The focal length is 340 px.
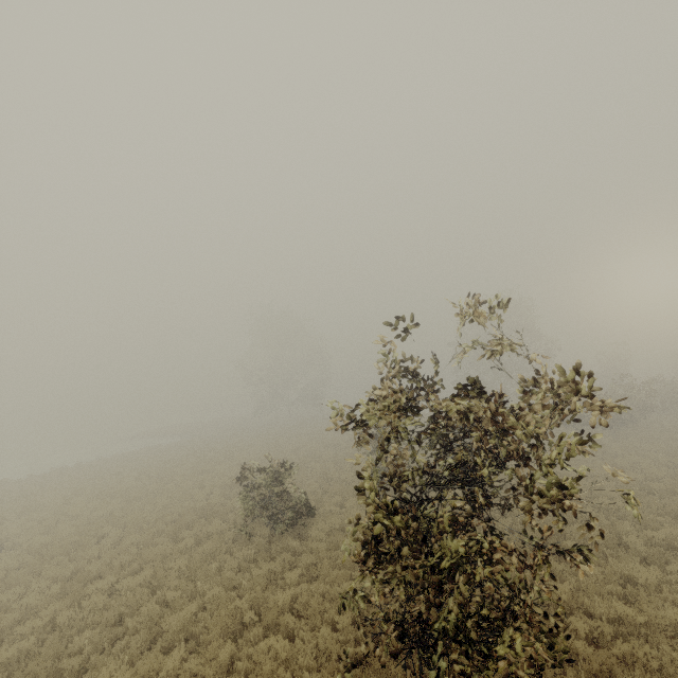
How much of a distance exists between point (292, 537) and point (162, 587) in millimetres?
4388

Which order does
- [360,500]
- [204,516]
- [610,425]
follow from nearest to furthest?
[360,500]
[204,516]
[610,425]

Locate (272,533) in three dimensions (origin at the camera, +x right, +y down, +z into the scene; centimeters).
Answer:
(-272, 798, 1392)

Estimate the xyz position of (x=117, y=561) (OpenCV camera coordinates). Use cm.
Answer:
(-756, 760, 1155)

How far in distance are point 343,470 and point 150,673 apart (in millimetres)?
13814

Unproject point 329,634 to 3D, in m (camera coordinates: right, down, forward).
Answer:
(-0.21, 6.74, 7.75)

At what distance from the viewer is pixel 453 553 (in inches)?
173

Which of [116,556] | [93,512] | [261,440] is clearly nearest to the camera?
[116,556]

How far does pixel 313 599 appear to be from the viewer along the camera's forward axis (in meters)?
8.95

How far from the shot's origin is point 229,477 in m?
22.2

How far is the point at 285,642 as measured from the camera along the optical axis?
720 centimetres

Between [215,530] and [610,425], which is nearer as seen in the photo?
[215,530]

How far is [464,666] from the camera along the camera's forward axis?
484 cm

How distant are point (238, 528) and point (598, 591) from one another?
11.7m

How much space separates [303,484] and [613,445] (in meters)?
19.3

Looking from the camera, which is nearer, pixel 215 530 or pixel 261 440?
pixel 215 530

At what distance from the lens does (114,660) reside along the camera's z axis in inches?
289

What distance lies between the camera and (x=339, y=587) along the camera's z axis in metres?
9.60

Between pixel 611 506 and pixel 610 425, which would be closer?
pixel 611 506
